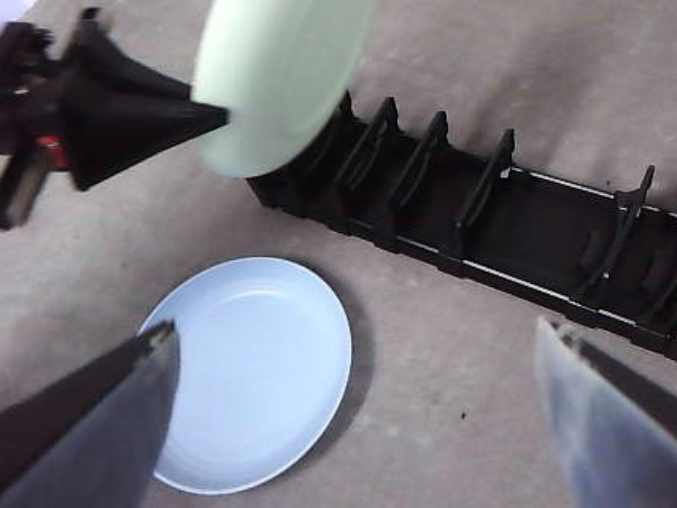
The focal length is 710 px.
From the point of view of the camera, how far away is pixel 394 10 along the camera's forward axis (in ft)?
2.59

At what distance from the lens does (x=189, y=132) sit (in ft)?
1.36

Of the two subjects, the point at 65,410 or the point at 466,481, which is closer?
the point at 65,410

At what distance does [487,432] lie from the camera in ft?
1.78

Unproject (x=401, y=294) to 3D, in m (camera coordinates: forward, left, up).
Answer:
(0.618, -0.054, -0.035)

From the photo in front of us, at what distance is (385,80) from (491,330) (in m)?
0.30

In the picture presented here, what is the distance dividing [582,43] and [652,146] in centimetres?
14.2

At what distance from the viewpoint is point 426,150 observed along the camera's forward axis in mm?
618

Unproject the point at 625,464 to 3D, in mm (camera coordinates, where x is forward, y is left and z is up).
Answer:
(102, -41, -30)

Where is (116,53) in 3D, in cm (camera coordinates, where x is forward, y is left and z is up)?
(40.7, 12.6, 11.4)

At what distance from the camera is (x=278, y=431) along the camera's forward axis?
1.919 feet

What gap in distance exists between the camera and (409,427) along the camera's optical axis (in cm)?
56.0

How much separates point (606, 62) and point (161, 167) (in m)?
0.47

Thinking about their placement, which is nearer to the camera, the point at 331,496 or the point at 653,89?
the point at 331,496

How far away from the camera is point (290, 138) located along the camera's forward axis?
481 millimetres

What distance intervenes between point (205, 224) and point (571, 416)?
0.62m

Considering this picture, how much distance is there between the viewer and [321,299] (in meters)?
0.62

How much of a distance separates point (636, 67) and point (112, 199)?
0.54 meters

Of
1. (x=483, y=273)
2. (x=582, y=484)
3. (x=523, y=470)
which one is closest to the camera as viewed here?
(x=582, y=484)

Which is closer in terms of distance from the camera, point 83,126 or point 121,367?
point 121,367

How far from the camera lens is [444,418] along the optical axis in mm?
556

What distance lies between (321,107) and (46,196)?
0.41 meters

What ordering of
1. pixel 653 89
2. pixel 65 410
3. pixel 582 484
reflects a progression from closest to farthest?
pixel 65 410 < pixel 582 484 < pixel 653 89
